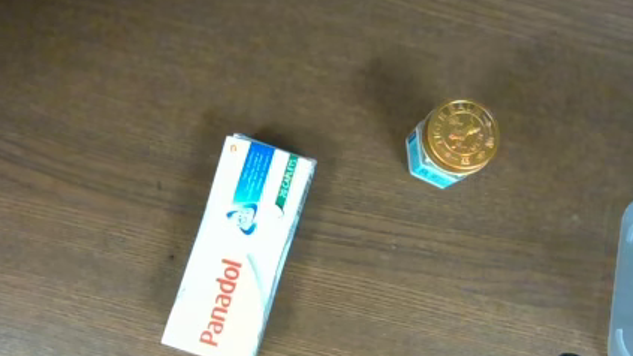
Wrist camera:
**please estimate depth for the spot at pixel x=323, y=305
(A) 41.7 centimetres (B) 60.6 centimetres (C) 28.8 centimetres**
C

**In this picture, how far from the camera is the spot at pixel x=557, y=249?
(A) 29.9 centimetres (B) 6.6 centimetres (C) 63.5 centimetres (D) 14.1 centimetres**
A

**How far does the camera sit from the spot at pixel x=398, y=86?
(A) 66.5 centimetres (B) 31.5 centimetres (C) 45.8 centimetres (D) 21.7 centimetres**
B

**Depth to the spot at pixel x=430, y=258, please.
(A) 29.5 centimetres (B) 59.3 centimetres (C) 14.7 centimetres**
A

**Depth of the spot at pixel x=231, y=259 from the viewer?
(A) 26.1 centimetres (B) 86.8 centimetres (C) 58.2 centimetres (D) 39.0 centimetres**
A

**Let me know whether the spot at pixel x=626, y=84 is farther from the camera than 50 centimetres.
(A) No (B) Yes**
A

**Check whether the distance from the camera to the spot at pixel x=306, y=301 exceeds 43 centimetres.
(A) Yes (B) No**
B

